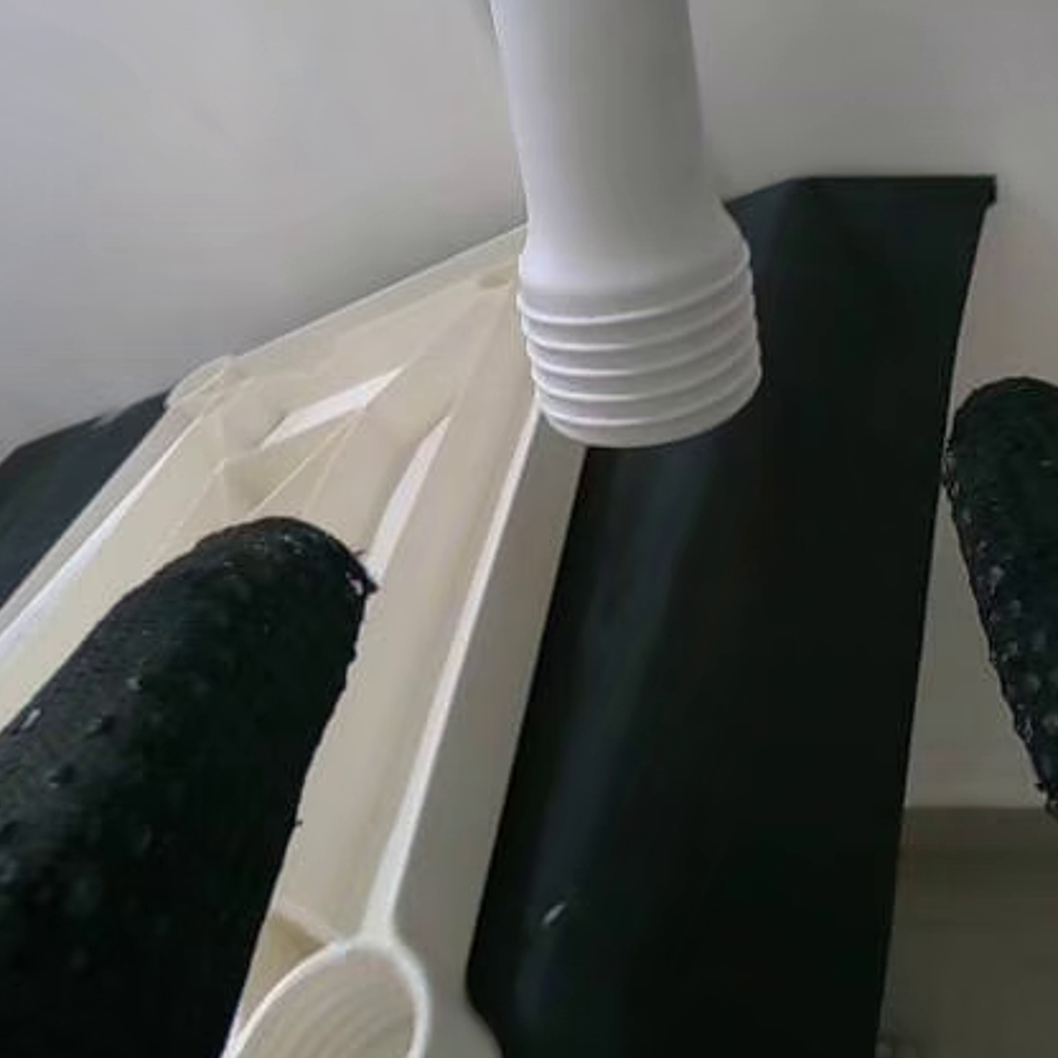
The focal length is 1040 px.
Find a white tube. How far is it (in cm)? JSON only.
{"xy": [598, 115], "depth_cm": 17.4}
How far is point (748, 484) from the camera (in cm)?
40.1
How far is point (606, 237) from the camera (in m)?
0.184
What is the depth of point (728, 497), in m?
0.392
